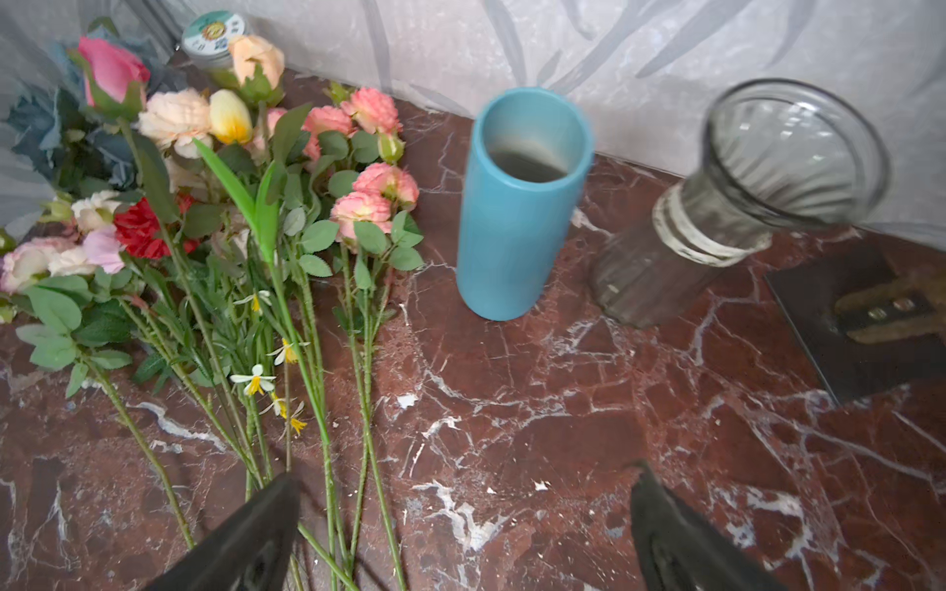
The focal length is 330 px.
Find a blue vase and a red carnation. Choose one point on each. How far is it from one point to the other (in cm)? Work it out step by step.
Blue vase: pixel (533, 140), depth ≈ 22.6 cm
Red carnation: pixel (136, 224), depth ≈ 30.0 cm
Offset in the image plane ≈ 34.5 cm
Depth offset = 30.0 - 22.6 = 7.4 cm
Distance = √(offset in the image plane² + depth offset²) = √(34.5² + 7.4²) = 35.3 cm
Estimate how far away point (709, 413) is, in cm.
35.0
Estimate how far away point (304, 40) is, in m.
0.495
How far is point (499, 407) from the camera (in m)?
0.356
